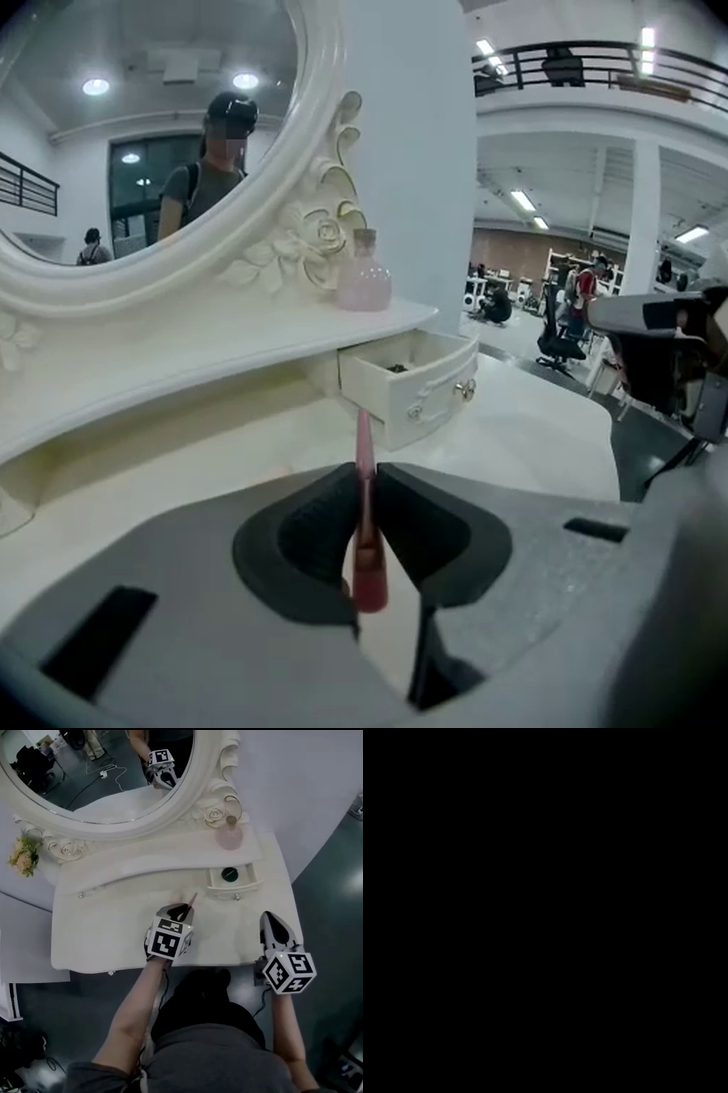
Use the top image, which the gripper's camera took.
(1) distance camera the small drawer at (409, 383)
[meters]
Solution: Estimated at 0.172 meters.
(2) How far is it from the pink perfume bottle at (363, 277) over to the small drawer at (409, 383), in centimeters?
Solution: approx 16.0 centimeters
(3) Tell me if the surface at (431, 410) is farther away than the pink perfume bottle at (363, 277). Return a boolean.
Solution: False
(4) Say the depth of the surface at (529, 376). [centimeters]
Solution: 31.3 centimeters, roughly.
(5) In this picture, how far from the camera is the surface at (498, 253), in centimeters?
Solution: Around 363.7 centimeters.
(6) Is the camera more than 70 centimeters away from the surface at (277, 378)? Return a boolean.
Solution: False
